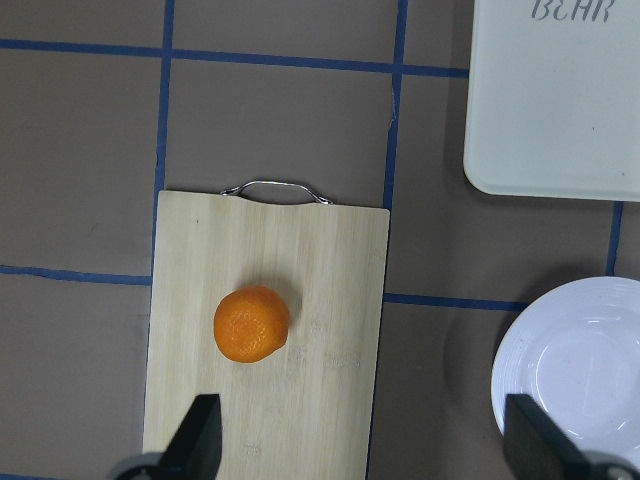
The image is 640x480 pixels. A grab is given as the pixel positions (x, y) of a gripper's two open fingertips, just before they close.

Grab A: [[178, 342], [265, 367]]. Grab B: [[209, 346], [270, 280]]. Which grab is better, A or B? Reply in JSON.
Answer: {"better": "B", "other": "slips"}

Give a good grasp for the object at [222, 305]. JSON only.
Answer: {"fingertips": [[216, 293], [289, 350]]}

